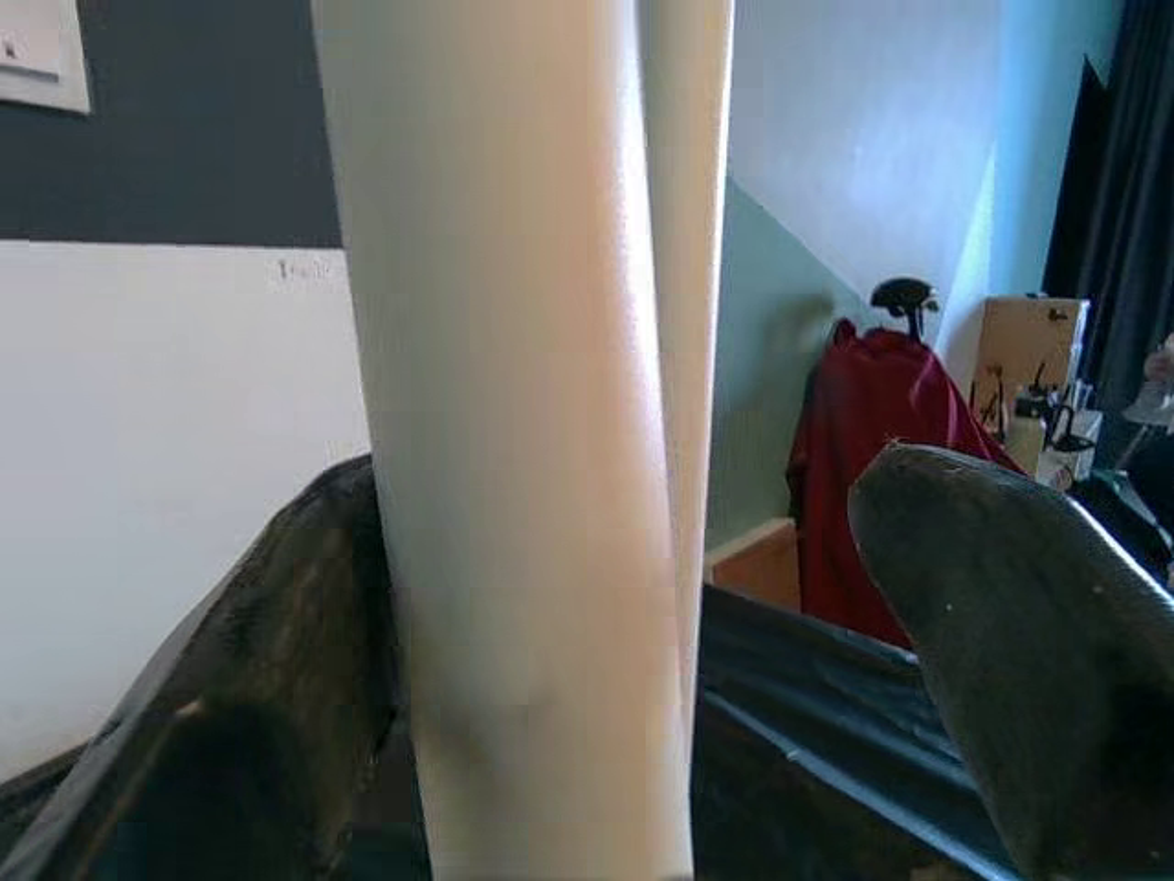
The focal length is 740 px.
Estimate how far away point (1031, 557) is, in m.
0.07
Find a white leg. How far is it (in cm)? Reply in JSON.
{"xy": [487, 120], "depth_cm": 6.0}
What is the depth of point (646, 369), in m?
0.07
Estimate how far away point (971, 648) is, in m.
0.07
